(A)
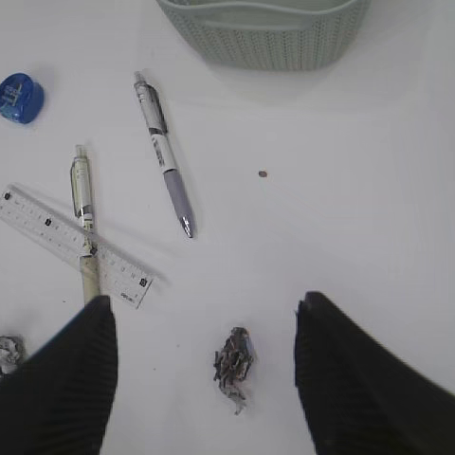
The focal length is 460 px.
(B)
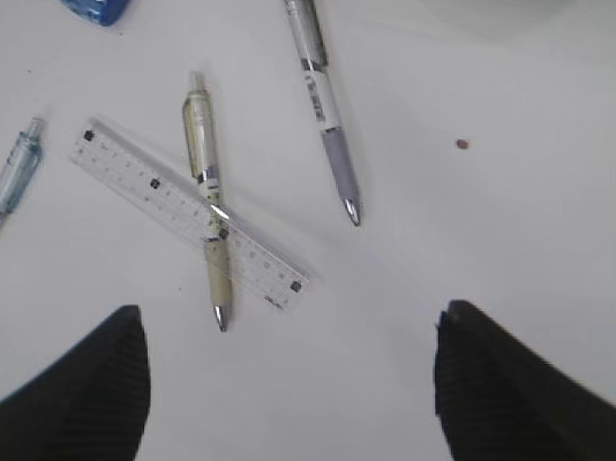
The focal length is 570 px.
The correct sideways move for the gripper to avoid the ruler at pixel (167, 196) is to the right.
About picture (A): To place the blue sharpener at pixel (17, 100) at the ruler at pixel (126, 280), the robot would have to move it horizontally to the right in the image.
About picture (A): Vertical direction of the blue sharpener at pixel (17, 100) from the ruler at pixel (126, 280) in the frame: up
